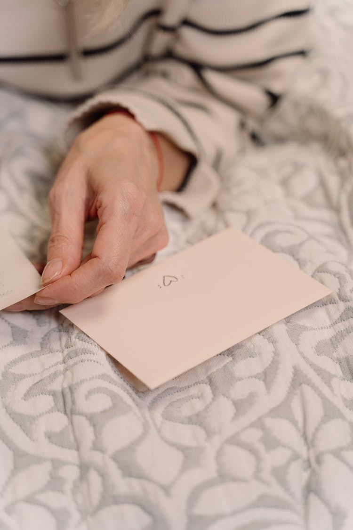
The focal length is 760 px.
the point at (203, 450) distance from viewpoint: 38.3 cm
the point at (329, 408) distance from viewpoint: 39.6 cm
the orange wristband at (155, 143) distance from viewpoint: 55.4 cm
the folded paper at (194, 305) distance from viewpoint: 44.2 cm
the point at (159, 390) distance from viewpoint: 41.0 cm
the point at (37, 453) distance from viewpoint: 38.8 cm
